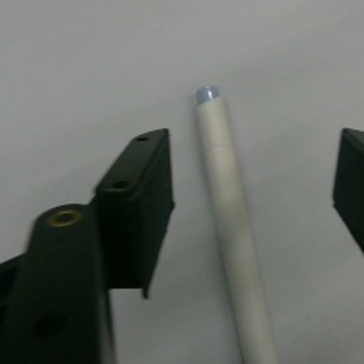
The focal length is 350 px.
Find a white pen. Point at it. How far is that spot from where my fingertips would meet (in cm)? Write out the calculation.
Where the fingertips would meet: at (246, 156), depth ≈ 10.8 cm
White pen: at (231, 220), depth ≈ 14.1 cm
Ahead = object depth - fingertip depth = 14.1 - 10.8 = 3.3 cm
Right of the fingertips ≈ -0.4 cm
Down from the fingertips ≈ 2.4 cm
Distance = sqrt(ahead^2 + right^2 + down^2) = sqrt(3.3^2 + (-0.4)^2 + 2.4^2) = 4.1 cm
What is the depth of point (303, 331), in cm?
14.0
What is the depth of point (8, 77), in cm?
16.6
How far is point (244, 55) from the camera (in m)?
0.170
